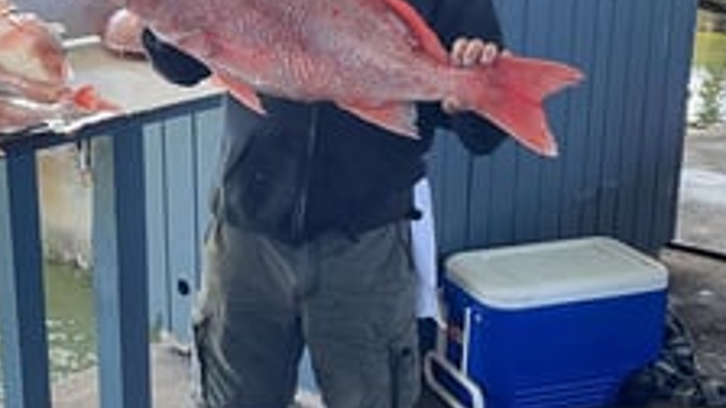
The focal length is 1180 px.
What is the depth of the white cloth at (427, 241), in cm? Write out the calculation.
Edges: (420, 179), (428, 320)
Actual size ≈ 34.6 cm
Size in pixels = √((428 - 420)² + (320 - 179)²) = 141 px
Distance = focal length · actual size / size in pixels = 1180 · 34.6 / 141 = 289.6 cm
